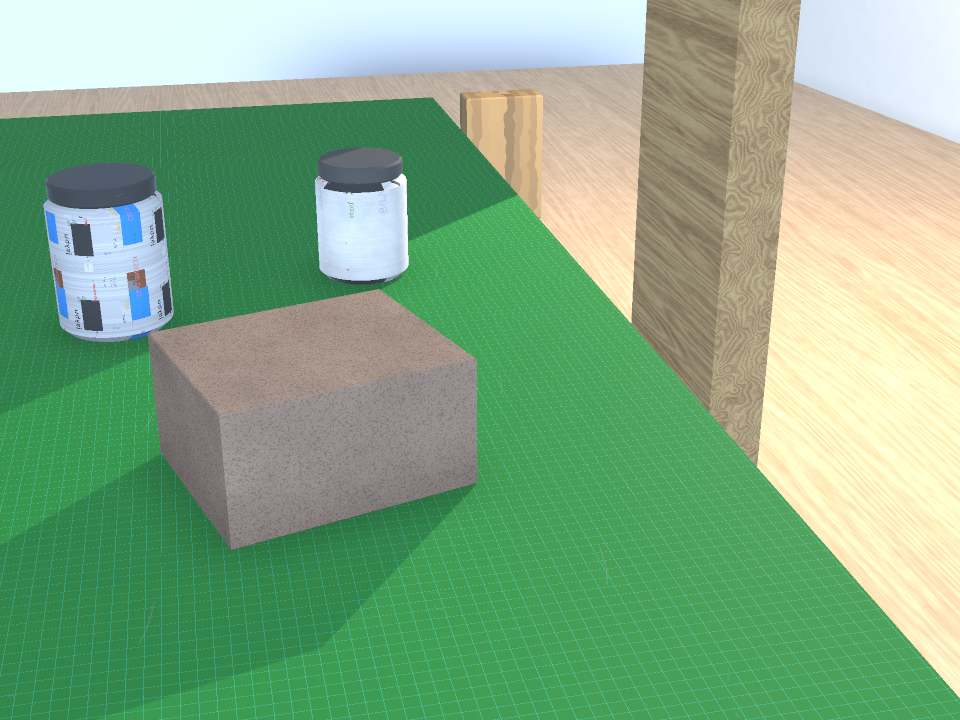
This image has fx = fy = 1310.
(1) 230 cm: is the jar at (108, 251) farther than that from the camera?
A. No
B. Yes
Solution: A. No
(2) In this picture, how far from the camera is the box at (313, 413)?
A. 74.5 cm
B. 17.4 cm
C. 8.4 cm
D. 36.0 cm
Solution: A. 74.5 cm
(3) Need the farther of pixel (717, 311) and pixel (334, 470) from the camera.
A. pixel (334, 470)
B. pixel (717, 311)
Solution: B. pixel (717, 311)
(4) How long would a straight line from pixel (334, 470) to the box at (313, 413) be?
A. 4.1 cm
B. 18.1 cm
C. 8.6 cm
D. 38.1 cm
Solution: A. 4.1 cm
